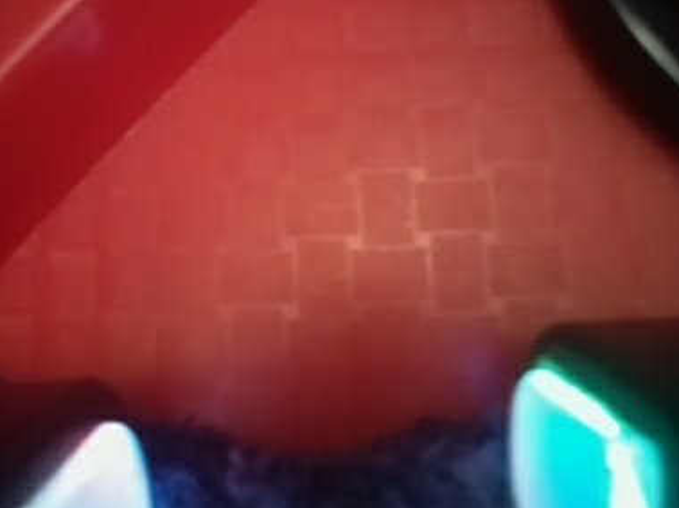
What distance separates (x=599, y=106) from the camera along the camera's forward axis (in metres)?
0.078

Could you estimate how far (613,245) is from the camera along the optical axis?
2.99 inches

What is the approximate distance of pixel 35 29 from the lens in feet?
0.219

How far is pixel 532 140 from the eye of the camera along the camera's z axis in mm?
77
